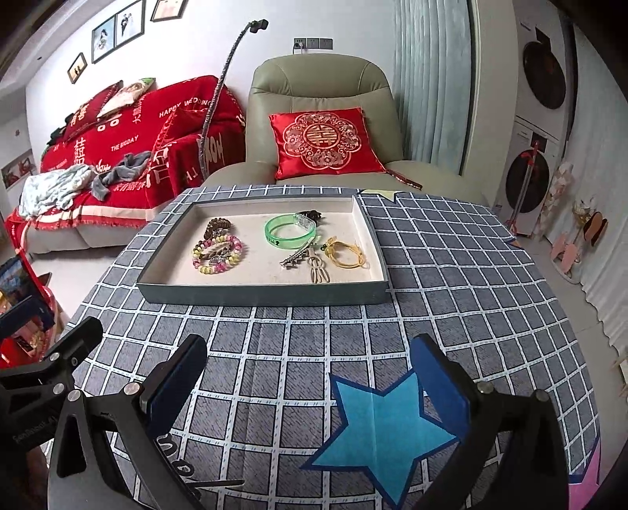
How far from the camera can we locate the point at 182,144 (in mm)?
781

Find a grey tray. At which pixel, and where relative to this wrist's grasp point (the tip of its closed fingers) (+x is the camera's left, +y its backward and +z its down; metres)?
(270, 295), offset (0.039, -0.116, -0.008)

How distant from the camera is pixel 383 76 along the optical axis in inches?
37.15

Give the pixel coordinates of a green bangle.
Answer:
(289,232)

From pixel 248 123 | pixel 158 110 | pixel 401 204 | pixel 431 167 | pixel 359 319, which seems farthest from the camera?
pixel 158 110

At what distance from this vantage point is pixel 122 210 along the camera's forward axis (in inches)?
35.20

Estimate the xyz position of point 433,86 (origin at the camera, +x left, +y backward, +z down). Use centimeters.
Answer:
(-57.1, -75.3, -82.8)

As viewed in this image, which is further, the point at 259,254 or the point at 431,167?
the point at 431,167

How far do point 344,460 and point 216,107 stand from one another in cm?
164.5

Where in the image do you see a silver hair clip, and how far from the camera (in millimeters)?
(297, 257), 308 millimeters

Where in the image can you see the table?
(451,275)

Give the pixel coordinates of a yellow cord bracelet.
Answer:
(347,255)

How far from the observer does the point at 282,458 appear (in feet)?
0.47

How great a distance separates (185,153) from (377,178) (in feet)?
2.42

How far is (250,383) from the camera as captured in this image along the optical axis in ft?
0.63

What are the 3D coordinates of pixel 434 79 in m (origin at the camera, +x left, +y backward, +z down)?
(-0.572, -0.722, -0.848)

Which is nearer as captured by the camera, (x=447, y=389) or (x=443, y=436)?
(x=447, y=389)

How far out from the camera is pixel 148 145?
1.22m

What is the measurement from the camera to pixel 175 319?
24.4cm

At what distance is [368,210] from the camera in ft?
1.39

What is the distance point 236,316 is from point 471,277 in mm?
312

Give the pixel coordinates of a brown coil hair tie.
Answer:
(218, 226)

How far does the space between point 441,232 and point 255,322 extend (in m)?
0.34
